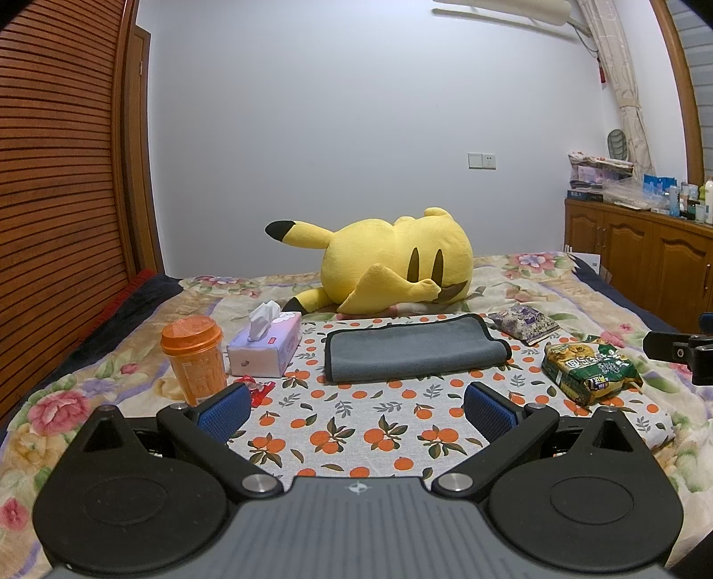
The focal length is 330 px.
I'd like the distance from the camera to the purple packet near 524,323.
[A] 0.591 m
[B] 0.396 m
[A] 0.591 m
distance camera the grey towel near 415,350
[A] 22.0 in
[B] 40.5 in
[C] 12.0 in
[A] 22.0 in
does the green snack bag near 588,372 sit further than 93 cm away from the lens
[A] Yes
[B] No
[B] No
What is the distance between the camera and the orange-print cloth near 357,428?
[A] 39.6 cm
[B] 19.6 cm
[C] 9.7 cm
[A] 39.6 cm
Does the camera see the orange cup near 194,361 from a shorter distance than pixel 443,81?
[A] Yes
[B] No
[A] Yes
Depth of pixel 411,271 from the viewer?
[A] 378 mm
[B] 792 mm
[B] 792 mm
